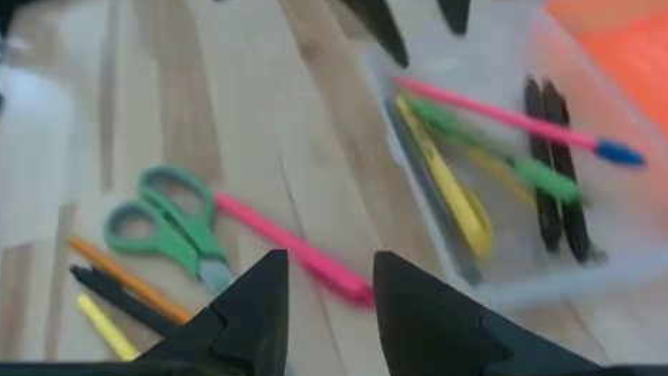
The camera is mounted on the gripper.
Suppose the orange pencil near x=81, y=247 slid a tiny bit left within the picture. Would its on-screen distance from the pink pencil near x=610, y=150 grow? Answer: Yes.
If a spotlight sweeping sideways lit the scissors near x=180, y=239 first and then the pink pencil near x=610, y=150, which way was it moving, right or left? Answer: Right.
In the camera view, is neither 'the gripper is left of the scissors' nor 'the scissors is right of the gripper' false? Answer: No.
